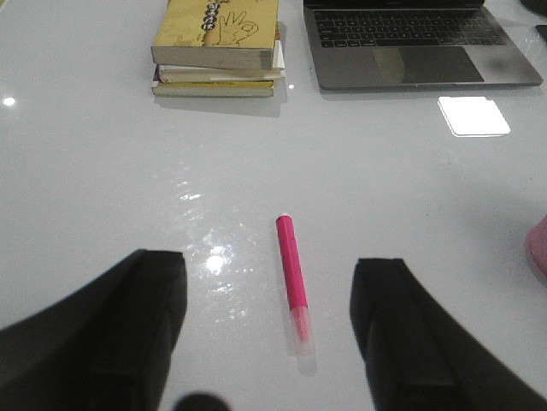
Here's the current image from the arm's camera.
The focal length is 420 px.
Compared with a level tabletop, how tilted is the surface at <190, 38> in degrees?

2

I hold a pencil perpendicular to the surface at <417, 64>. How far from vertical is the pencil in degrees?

1

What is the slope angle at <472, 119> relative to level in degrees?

0

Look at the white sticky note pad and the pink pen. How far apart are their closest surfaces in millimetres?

247

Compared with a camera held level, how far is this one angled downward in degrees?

53

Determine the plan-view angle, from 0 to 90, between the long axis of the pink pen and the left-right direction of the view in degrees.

82

